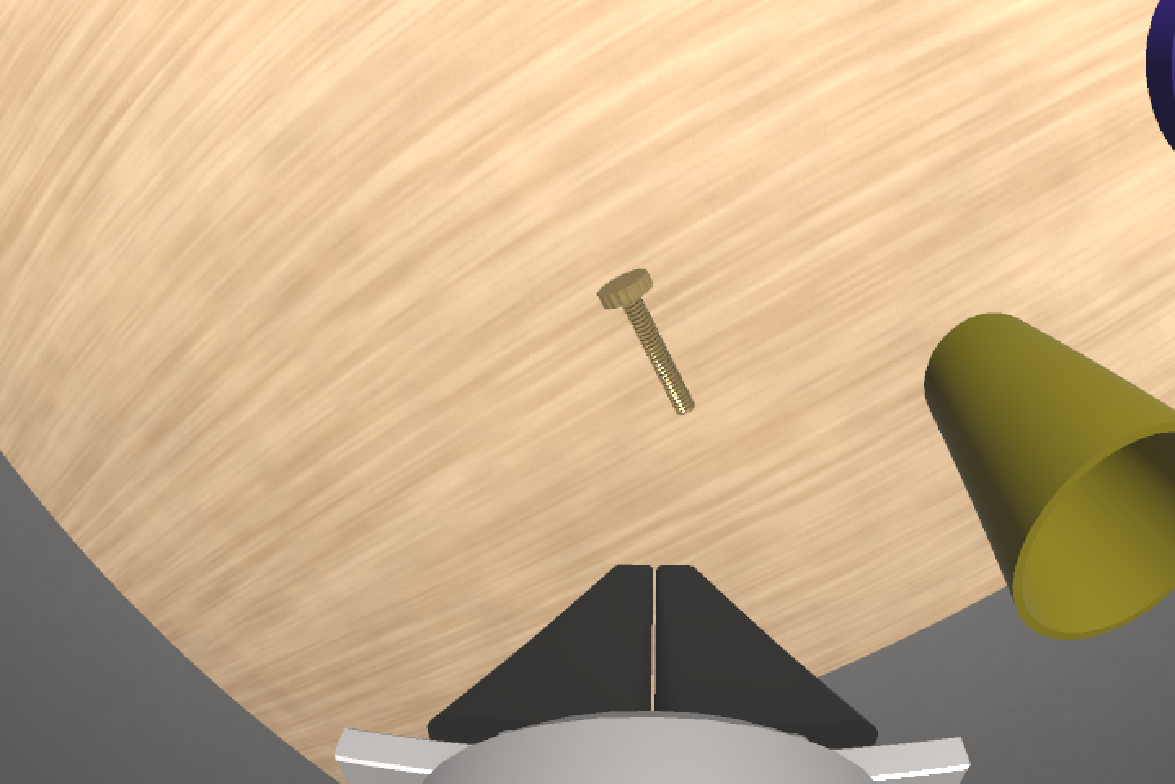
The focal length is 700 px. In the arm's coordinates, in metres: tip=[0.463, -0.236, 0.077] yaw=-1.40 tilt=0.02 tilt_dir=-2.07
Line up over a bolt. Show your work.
Bolt: at (629, 298)
Going straight down, the gripper lands at: (651, 340)
Offset right in the picture ≈ -0.008 m
Offset up in the picture ≈ 0.019 m
Picture right, in the arm's axes = (cos(yaw), sin(yaw)) = (cos(-1.40), sin(-1.40)) = (0.170, -0.985)
Picture up, in the arm's axes = (-sin(yaw), cos(yaw)) = (0.985, 0.170)
Move = offset right × picture right + offset up × picture up = -0.008 × (0.170, -0.985) + 0.019 × (0.985, 0.170) = (0.017, 0.011) m
Target = tip + move = (0.463, -0.236) + (0.017, 0.011) = (0.480, -0.225) m
Distance to move = √(0.017² + 0.011²) = 0.02025 m
Lined up already (within 0.02 m)? 0.02025 ≥ 0.02, so no
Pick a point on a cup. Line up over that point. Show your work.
Cup: at (1041, 443)
Going straight down, the gripper lands at: (651, 340)
Offset right in the picture ≈ 0.108 m
Offset up in the picture ≈ 0.006 m, after correcting for the viewing angle (in raw pixels, the point is below the landing spot)
Picture right, in the arm's axes = (cos(yaw), sin(yaw)) = (cos(-1.40), sin(-1.40)) = (0.170, -0.985)
Picture up, in the arm's axes = (-sin(yaw), cos(yaw)) = (0.985, 0.170)
Move = offset right × picture right + offset up × picture up = 0.108 × (0.170, -0.985) + 0.006 × (0.985, 0.170) = (0.024, -0.105) m
Target = tip + move = (0.463, -0.236) + (0.024, -0.105) = (0.487, -0.341) m
Distance to move = √(0.024² + (-0.105)²) = 0.108 m
Lined up already (within 0.02 m)? 0.108 ≥ 0.02, so no
